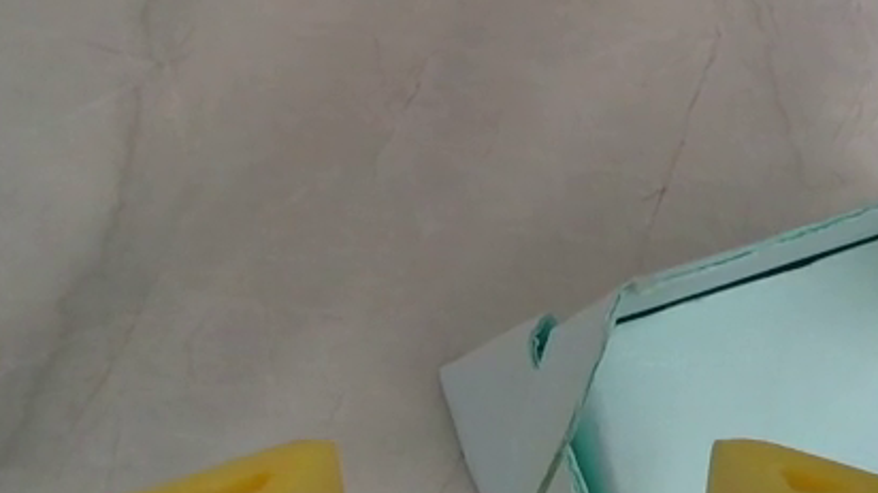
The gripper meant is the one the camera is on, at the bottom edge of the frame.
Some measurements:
To get my fingers lined up with the paper box located at (874, 338), which way and how far do I move sideways?
1. right by 0.058 meters
2. left by 0.058 meters
1
How far does the TCP still need to travel forward to reach the level of the paper box located at (874, 338)?
1. 0.085 meters
2. 0.044 meters
3. 0.023 meters
4. 0.012 meters
2
